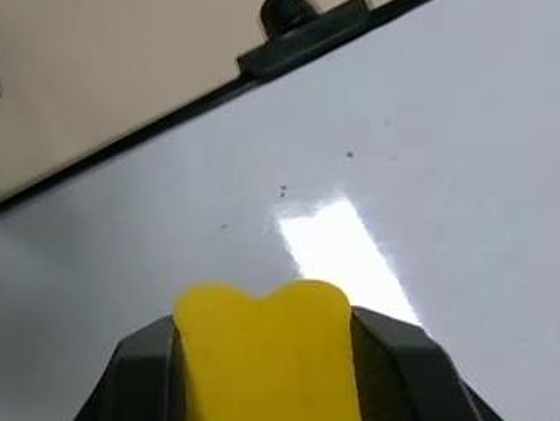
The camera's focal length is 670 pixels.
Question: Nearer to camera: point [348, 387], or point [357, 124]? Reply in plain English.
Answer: Should be point [348, 387].

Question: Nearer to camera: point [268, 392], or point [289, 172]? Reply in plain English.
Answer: Should be point [268, 392].

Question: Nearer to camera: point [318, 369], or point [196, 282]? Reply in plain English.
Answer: Should be point [318, 369].

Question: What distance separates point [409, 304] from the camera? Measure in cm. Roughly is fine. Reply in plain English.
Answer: It's about 13cm away.

